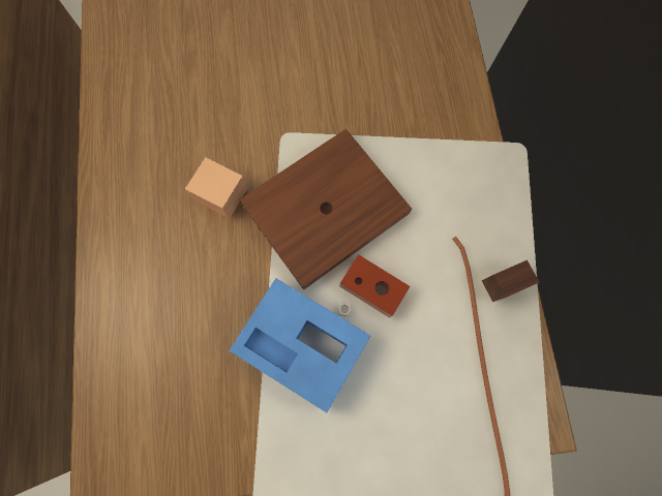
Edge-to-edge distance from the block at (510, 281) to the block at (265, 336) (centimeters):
14.3
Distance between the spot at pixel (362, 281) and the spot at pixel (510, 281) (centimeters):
15.2
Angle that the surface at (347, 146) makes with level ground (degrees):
0
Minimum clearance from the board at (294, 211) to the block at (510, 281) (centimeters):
11.0
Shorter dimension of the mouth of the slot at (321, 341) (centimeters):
2.1
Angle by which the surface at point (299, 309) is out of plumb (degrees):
90
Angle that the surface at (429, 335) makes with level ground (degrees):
0
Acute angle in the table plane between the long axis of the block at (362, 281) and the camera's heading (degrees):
61
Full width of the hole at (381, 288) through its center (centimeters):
1.5
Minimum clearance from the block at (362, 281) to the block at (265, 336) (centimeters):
3.1
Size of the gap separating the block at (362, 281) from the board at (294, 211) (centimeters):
0.7
